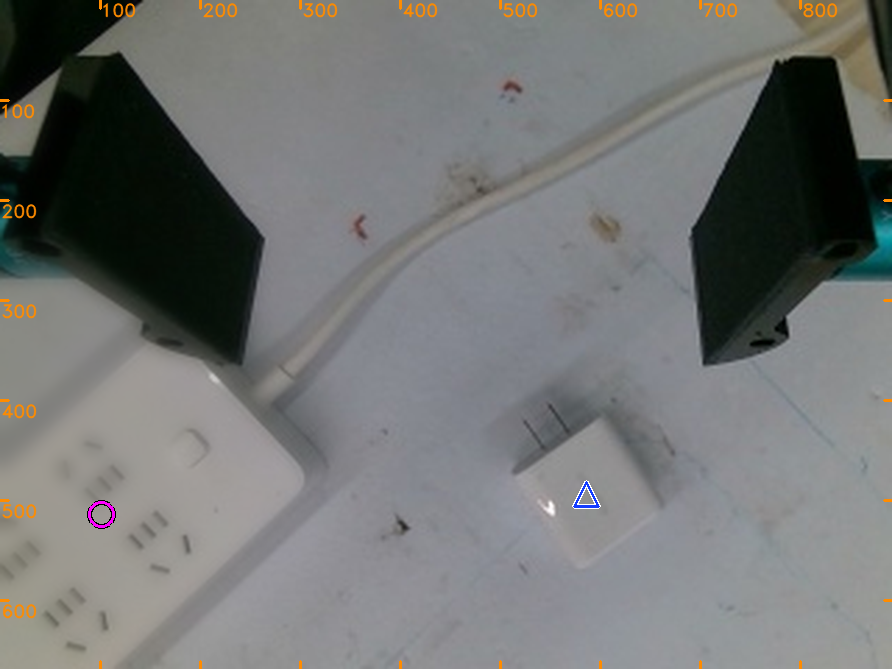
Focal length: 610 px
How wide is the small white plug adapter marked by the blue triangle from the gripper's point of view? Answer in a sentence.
I'd estimate 1.8 inches.

